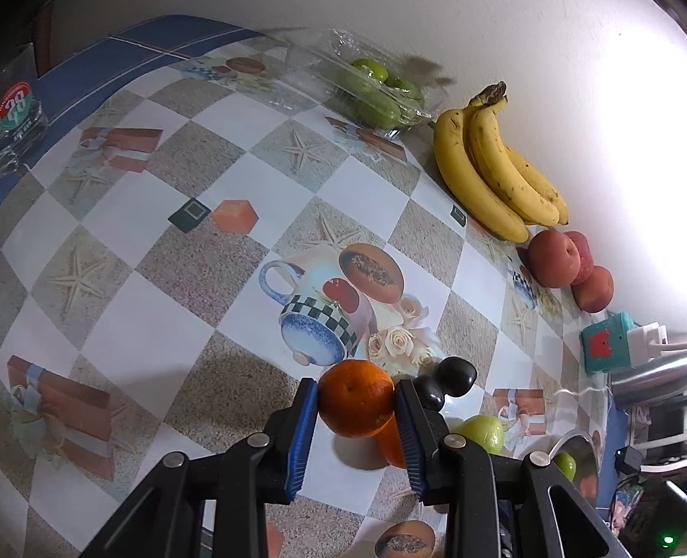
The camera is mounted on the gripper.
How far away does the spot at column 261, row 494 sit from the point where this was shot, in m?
approximately 0.056 meters
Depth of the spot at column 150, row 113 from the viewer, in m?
approximately 0.182 meters
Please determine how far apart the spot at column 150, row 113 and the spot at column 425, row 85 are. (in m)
approximately 0.321 meters
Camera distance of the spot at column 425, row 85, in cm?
approximately 30.8 centimeters
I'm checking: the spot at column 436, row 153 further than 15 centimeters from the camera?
yes
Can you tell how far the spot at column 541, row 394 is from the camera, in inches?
approximately 9.1 inches
